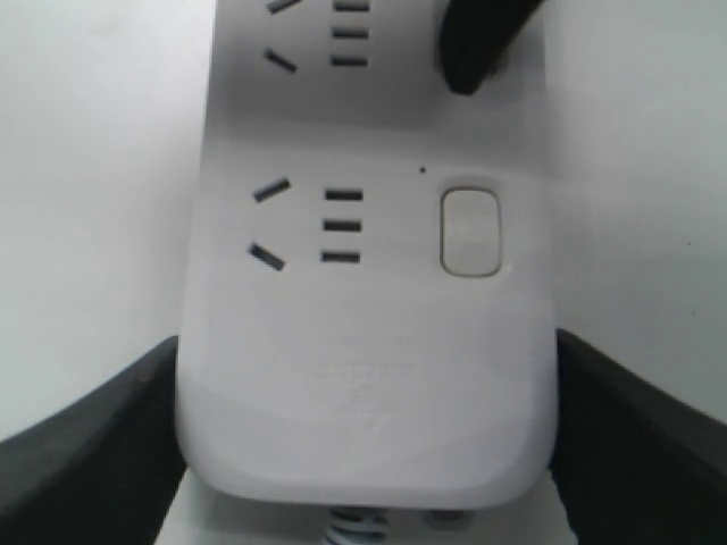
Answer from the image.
Q: Guess how far the surface at [118, 279] is from the lens. (Unit: inches)
A: Approximately 5.5 inches
Q: Guess how far the surface at [127, 409] is from the lens. (Unit: inches)
A: Approximately 3.4 inches
Q: Guess how far the surface at [226, 301] is from the lens. (Unit: inches)
A: Approximately 4.0 inches
